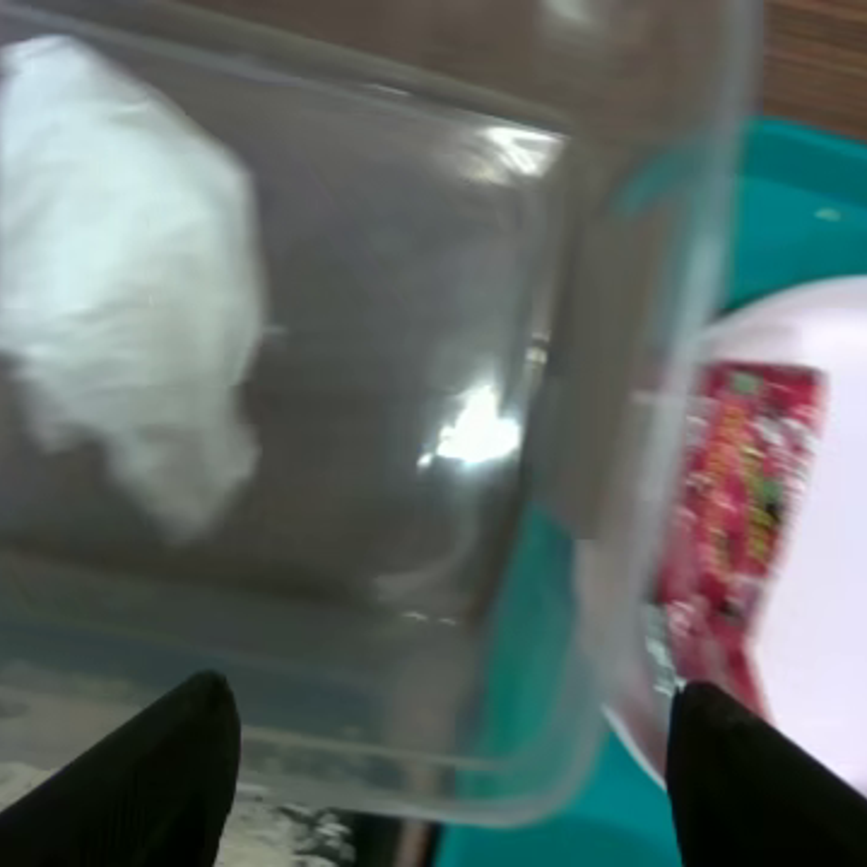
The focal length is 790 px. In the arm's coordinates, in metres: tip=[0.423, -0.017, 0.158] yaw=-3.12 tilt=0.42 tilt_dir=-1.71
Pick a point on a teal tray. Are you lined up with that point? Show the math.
Teal tray: pixel (853, 208)
Where the gripper would land: (418, 522)
Offset right in the picture ~ 0.140 m
Offset up in the picture ~ 0.104 m
Picture right, in the arm's axes = (cos(yaw), sin(yaw)) = (cos(-3.12), sin(-3.12)) = (-1.000, -0.022)
Picture up, in the arm's axes = (-sin(yaw), cos(yaw)) = (0.022, -1.000)
Move = offset right * picture right + offset up * picture up = 0.140 * (-1.000, -0.022) + 0.104 * (0.022, -1.000) = (-0.138, -0.107) m
Goal = tip + move = (0.423, -0.017) + (-0.138, -0.107) = (0.285, -0.124) m
Distance to move = sqrt((-0.138)**2 + (-0.107)**2) = 0.175 m
Lined up (within 0.02 m)? 0.175 >= 0.02, so no
